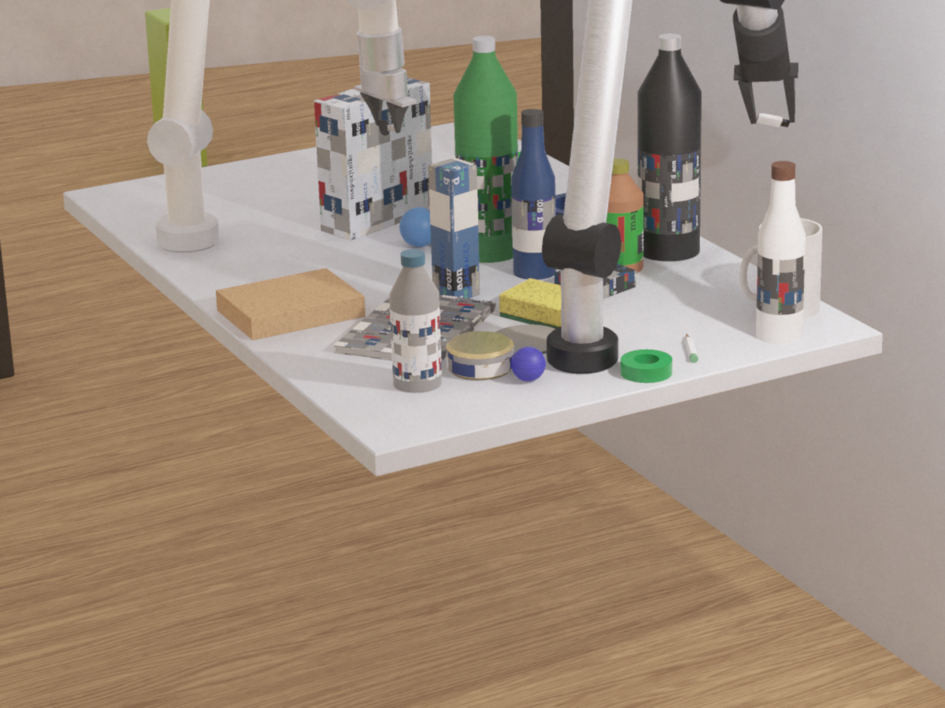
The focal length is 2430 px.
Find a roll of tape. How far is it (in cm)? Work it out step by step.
Pixel: (646, 366)
Edges: (620, 366), (672, 366)
Span in the image = 672 - 620 = 52 px
Physical span ≈ 6.3 cm
Distance = focal length * physical span / span in the image = 2430 * 6.3 / 52 = 294.4 cm
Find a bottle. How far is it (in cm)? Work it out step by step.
Pixel: (488, 145)
Edges: (484, 35), (488, 262)
Span in the image = sqrt((488 - 484)^2 + (262 - 35)^2) = 227 px
Physical span ≈ 31.8 cm
Distance = focal length * physical span / span in the image = 2430 * 31.8 / 227 = 340.4 cm
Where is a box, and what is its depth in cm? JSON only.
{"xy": [371, 162], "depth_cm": 348.5}
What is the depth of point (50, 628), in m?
3.727
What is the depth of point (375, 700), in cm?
350.5
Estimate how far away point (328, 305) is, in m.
3.187
